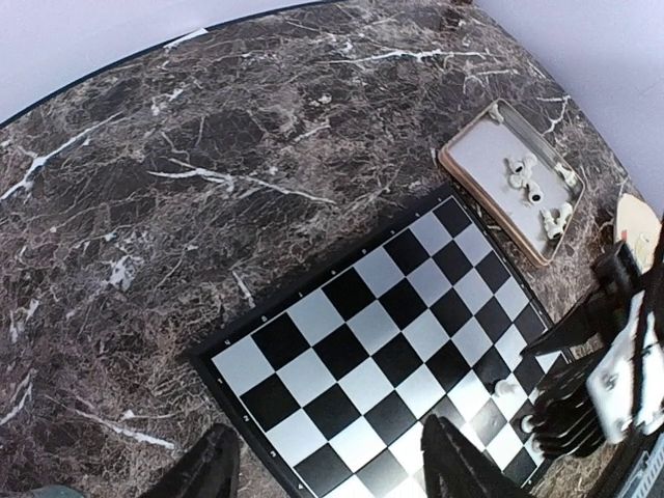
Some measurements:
<question>Let me know the depth of point <416, 167>. Give it in millimetres.</question>
<answer>About 346 millimetres.</answer>
<question>Give me the depth of point <129, 16>. Give it in millimetres.</question>
<answer>About 308 millimetres.</answer>
<question>Which is the more distant of point <623, 149> and point <538, 206>?</question>
<answer>Point <623, 149>.</answer>
